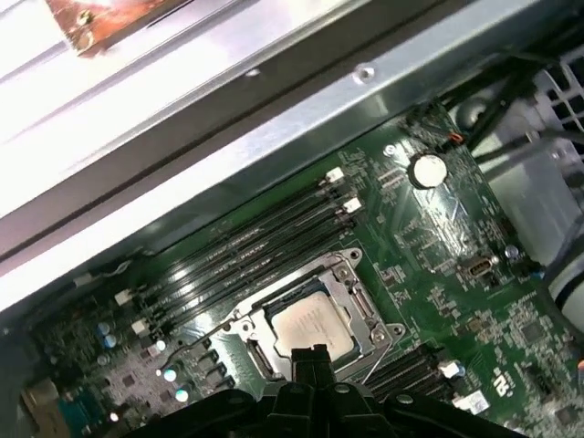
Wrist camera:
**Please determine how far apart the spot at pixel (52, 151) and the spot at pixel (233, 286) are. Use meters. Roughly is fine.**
~0.17 meters

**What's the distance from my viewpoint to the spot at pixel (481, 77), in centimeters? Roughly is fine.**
~24 centimeters

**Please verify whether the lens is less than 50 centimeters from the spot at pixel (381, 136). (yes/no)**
yes

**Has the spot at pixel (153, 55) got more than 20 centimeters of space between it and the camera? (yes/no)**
yes

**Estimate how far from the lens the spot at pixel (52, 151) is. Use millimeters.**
~258 millimeters

